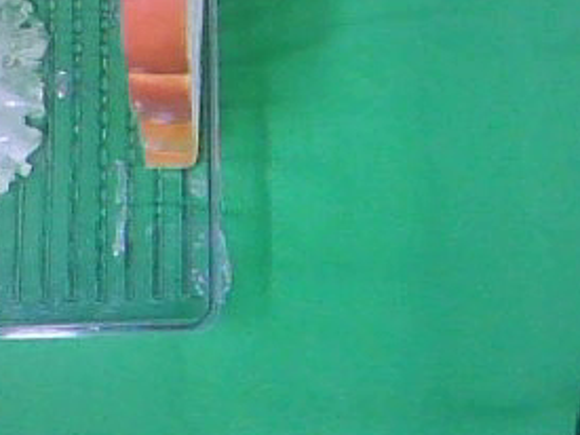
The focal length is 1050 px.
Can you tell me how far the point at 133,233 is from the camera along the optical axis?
39.3 cm

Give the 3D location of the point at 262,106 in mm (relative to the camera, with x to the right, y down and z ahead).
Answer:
(-10, -42, 399)

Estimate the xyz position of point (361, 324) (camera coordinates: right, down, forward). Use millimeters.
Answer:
(26, 38, 384)

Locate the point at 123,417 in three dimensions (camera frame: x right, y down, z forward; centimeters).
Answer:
(-6.0, 7.2, 38.3)

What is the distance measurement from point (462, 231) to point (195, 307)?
0.333ft

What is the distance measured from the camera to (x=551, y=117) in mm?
393

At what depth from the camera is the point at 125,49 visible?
287 millimetres

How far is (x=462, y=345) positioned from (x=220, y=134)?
0.118m

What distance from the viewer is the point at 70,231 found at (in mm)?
394

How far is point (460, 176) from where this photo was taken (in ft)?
1.282

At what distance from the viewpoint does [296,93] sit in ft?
1.309

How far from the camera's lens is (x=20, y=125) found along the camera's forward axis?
40.0 centimetres

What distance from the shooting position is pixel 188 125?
1.121 feet

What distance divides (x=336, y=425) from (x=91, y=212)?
120 mm

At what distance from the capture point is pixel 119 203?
1.297ft

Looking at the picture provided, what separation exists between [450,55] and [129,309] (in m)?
0.153

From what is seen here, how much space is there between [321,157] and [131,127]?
7.4cm

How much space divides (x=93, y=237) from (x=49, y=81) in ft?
0.214
